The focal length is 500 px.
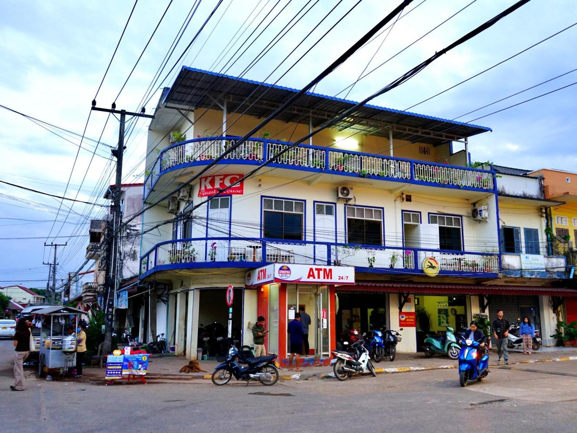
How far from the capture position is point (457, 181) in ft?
73.3

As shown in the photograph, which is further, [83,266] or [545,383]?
[83,266]

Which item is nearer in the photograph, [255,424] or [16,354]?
[255,424]

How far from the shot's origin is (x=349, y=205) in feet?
69.7

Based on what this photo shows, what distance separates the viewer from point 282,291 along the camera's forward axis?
17.1 m

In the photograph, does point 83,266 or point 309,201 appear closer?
point 309,201

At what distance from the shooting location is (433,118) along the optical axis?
74.5 feet

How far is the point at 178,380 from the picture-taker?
14.3 meters

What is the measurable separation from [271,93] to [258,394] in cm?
1259

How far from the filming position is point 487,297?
73.9 ft

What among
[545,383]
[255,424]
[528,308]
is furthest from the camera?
[528,308]

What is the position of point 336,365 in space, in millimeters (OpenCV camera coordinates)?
(1283, 4009, 13395)

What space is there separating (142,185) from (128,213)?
7.00ft

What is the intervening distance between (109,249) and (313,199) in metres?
8.68

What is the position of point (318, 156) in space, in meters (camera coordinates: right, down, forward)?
(1.19, -2.39, 19.90)

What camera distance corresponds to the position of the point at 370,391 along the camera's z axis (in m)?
11.2

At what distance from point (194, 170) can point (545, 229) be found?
57.5 feet

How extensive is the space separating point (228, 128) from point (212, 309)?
8.96 m

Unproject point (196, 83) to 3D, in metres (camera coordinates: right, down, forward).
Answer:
(-3.51, -5.08, 19.15)

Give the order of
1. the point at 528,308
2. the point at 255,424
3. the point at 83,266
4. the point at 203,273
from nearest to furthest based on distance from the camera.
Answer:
the point at 255,424 → the point at 203,273 → the point at 528,308 → the point at 83,266

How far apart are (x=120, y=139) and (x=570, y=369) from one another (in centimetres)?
1777

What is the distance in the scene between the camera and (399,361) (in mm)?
17613

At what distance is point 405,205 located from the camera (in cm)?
2244
